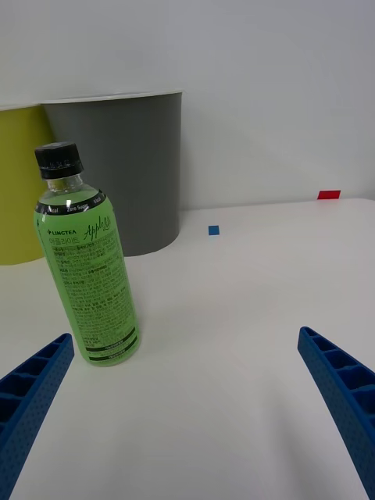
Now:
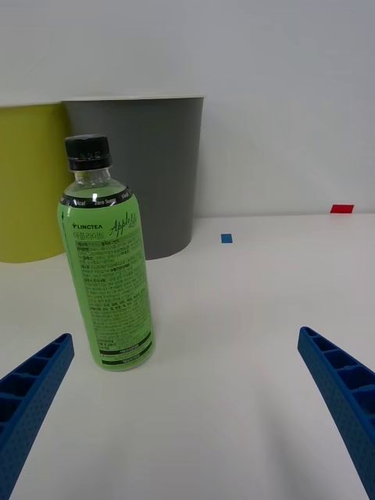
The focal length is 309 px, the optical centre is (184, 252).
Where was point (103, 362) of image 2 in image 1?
[90, 358]
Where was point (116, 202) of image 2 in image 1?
[89, 207]
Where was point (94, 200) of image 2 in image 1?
[68, 206]
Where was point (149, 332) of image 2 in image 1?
[133, 328]
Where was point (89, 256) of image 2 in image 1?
[66, 260]
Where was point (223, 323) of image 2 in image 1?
[207, 315]
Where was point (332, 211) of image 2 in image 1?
[319, 197]
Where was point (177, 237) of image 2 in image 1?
[164, 232]
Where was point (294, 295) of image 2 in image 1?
[278, 284]
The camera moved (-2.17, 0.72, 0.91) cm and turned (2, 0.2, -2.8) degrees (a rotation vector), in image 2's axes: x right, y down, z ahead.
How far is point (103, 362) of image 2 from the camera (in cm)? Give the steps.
Same point in image 1: (90, 358)
Lens distortion: small
Without the rotation = (90, 358) rotated by (-2, -0.2, 2.8) degrees = (82, 365)
Shift in x = 82 - 103 = -21 px
Pixels from centre = 82 - 184 = -102 px
Depth = (focal length × move right - pixels from centre × move ahead) / shift = (309 × (-2.17) - (-102) × 0.91) / (-21) = (-670.53 - (-92.82)) / (-21) = -577.71 / (-21) = 27.5 cm
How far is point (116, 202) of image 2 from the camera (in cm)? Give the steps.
Same point in image 1: (89, 207)
Lens distortion: small
Without the rotation = (89, 207) rotated by (-2, -0.2, 2.8) degrees = (90, 213)
Shift in x = 90 - 116 = -26 px
Pixels from centre = 90 - 184 = -94 px
Depth = (focal length × move right - pixels from centre × move ahead) / shift = (309 × (-2.17) - (-94) × 0.91) / (-26) = (-670.53 - (-85.54)) / (-26) = -584.99 / (-26) = 22.5 cm
